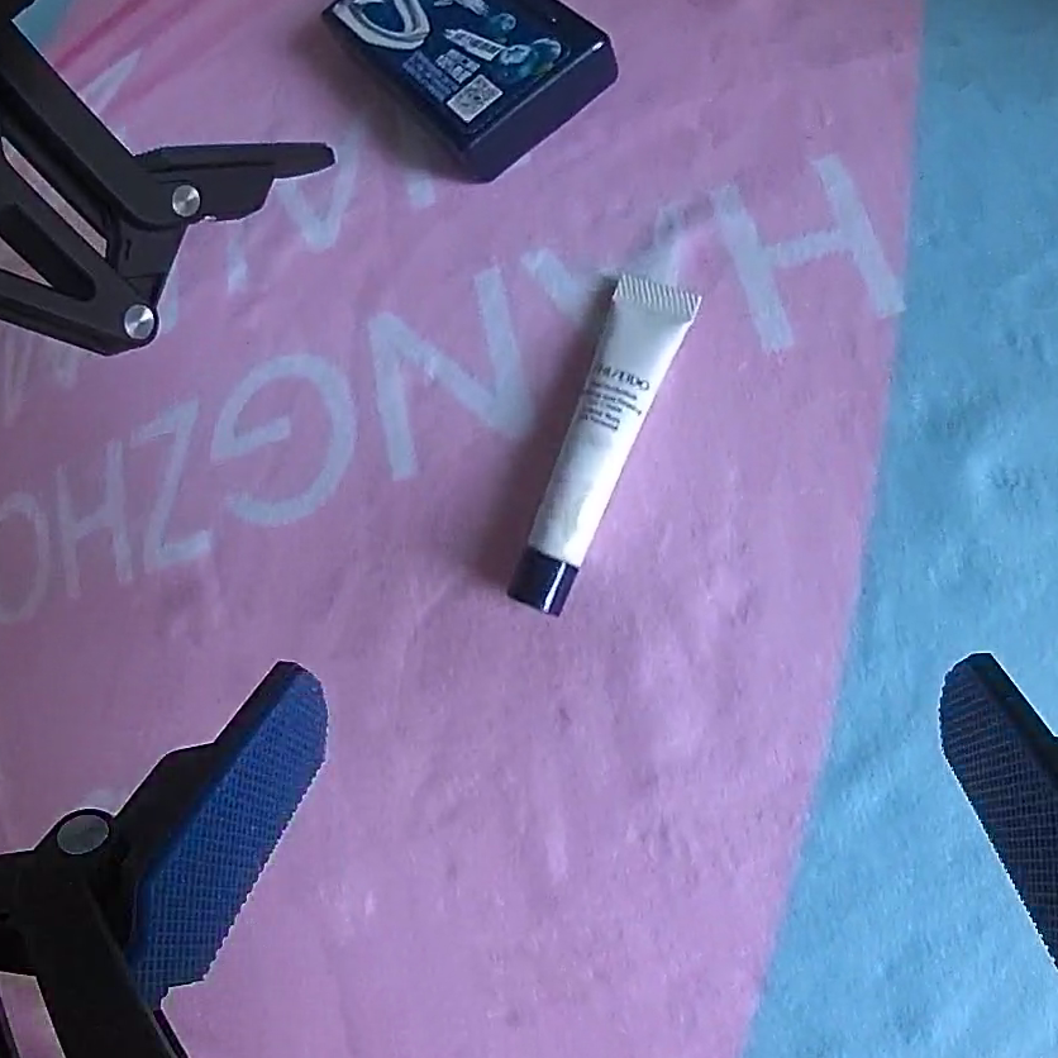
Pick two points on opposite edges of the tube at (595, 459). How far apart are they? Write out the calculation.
Actual span ~ 8.0 cm
Endpoints: (539, 611), (661, 284)
Apparent span = sqrt((661 - 539)**2 + (611 - 284)**2) = 349 px
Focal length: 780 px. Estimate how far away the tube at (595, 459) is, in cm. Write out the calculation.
Distance = focal length * actual span / apparent span = 780 * 8.0 / 349 = 17.9 cm
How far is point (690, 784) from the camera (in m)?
0.16
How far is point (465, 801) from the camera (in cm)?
16.5
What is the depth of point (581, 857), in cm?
15.8
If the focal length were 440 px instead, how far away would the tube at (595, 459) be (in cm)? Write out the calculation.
Distance = focal length * actual span / apparent span = 440 * 8.0 / 349 = 10.1 cm
